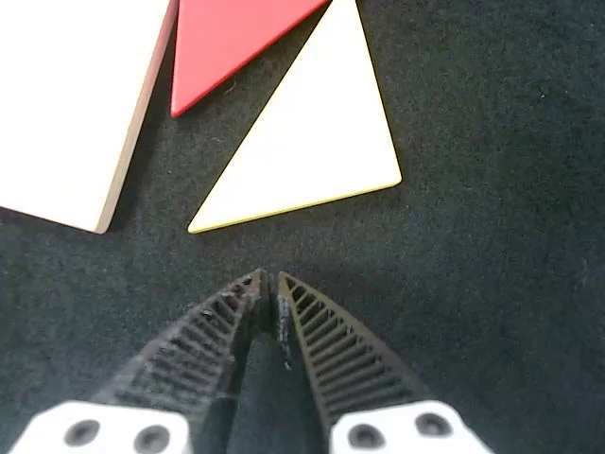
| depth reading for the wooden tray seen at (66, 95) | 13.6cm |
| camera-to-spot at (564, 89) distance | 15.3cm |
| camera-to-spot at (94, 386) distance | 13.3cm |
